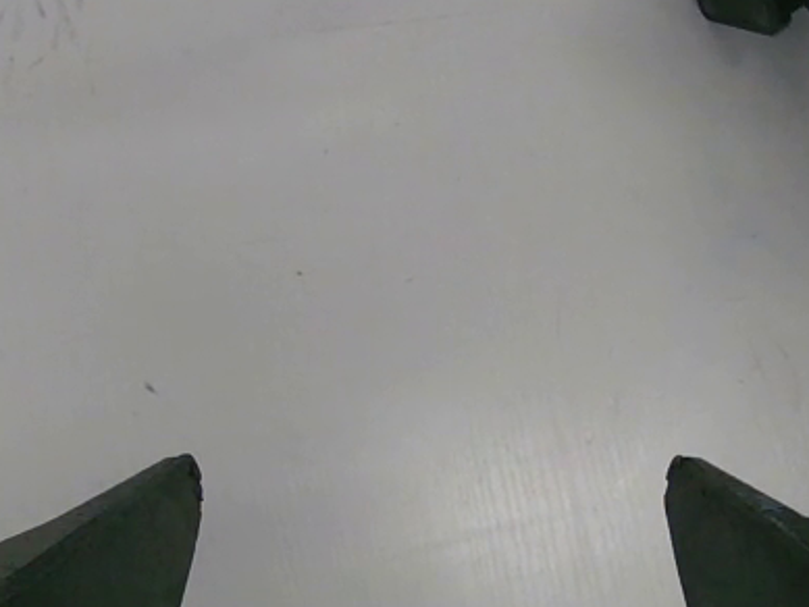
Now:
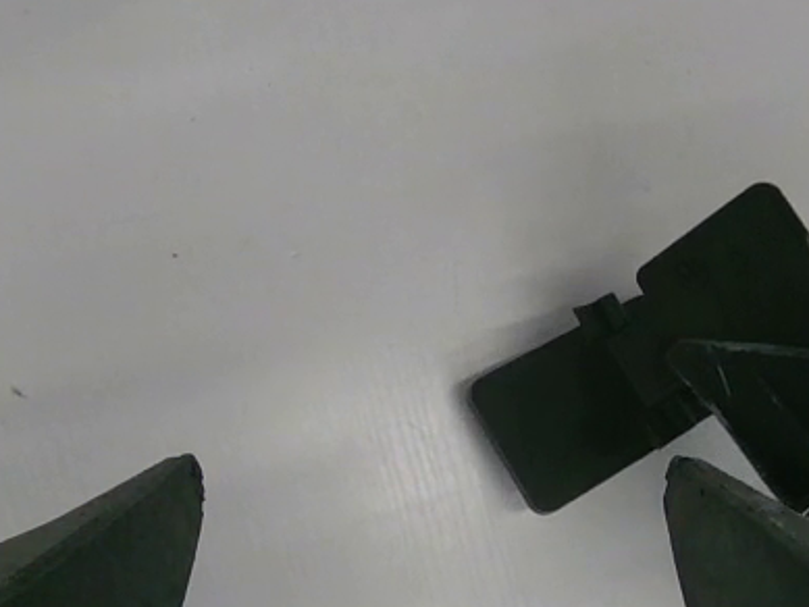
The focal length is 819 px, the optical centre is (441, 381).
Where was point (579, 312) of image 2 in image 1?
moved
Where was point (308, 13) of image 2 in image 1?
[437, 58]
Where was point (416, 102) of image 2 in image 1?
[533, 143]
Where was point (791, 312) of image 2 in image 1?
moved
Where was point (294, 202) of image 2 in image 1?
[411, 230]
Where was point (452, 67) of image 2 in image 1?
[569, 111]
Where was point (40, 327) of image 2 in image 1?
[175, 330]
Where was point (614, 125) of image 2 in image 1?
[725, 172]
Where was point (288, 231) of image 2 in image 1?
[404, 257]
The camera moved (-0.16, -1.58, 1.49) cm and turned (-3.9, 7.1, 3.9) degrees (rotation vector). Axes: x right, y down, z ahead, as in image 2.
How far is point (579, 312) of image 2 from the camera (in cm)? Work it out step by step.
Match in image 1: it moved, so can't triangulate
Depth ≈ 37.8 cm
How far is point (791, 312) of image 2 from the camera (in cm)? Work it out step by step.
Match in image 1: it moved, so can't triangulate
Depth ≈ 30.2 cm
